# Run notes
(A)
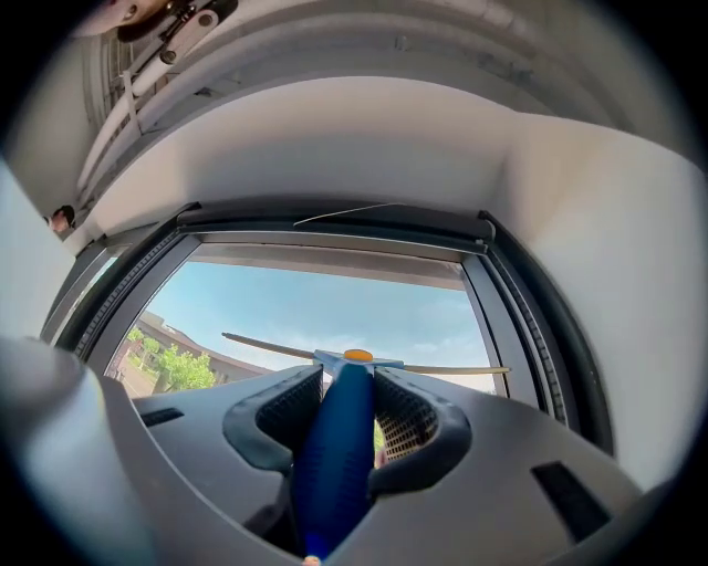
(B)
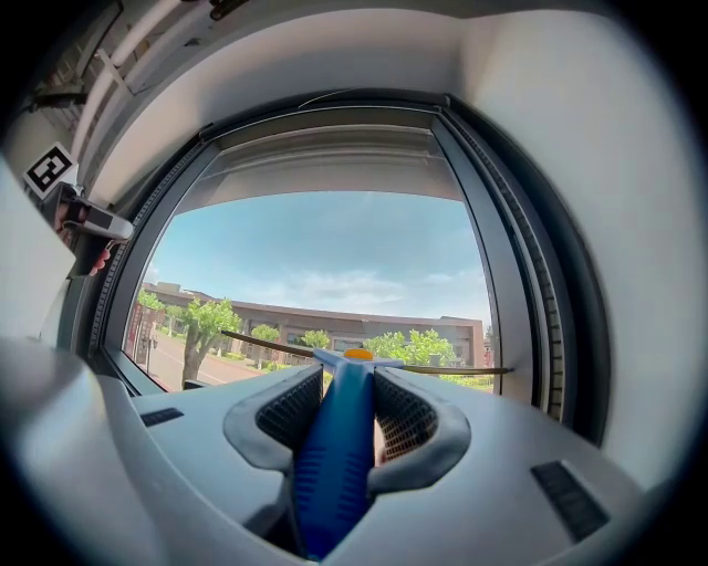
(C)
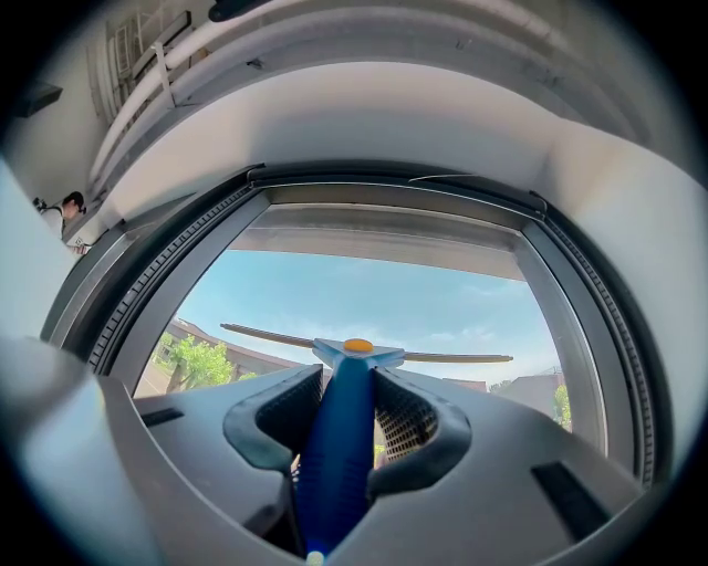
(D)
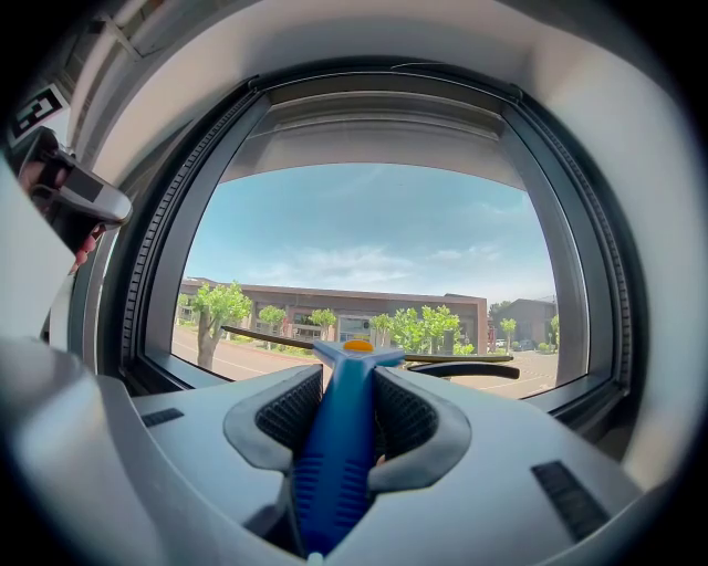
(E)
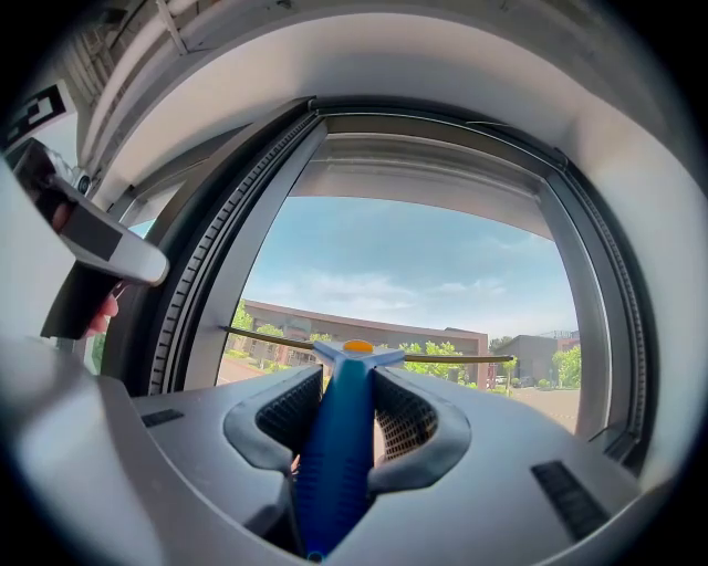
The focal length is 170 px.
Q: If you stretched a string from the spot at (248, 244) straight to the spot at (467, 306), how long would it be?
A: 408 mm
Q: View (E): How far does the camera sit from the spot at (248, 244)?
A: 224 mm
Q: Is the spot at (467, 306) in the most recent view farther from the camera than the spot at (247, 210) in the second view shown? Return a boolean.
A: false
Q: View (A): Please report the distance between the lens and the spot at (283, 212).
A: 309 mm
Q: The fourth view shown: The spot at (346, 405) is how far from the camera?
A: 79 mm
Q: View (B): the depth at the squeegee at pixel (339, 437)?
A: 64 mm
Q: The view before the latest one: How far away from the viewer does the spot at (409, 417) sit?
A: 62 mm
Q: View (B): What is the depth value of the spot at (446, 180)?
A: 352 mm
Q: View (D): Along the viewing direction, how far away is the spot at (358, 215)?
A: 350 mm
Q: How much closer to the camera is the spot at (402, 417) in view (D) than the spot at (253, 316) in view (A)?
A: 290 mm
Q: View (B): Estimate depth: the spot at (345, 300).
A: 316 mm
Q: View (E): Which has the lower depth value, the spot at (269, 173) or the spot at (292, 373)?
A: the spot at (292, 373)
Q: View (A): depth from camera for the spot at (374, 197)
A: 345 mm
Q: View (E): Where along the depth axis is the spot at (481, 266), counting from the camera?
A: 311 mm
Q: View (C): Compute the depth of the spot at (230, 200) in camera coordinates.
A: 326 mm
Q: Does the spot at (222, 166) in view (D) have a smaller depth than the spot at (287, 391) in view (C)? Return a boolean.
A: false
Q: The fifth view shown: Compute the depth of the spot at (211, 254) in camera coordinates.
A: 170 mm
